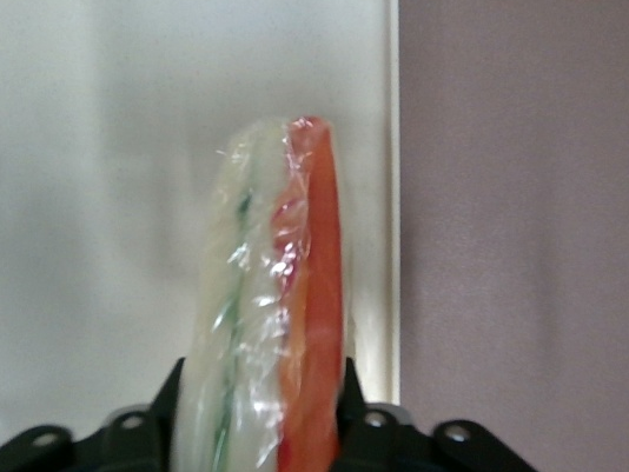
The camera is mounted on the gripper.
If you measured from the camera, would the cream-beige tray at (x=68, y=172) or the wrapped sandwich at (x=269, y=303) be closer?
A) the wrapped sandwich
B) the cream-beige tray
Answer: A)
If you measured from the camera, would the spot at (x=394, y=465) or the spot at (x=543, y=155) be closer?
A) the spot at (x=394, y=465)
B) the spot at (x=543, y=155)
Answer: A)
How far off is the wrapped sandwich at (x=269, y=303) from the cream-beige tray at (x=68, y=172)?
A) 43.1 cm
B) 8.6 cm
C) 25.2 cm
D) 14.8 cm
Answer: D)
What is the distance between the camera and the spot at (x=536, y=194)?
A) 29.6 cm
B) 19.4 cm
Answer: B)
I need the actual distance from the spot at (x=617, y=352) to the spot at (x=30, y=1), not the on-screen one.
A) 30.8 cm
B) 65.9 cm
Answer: A)
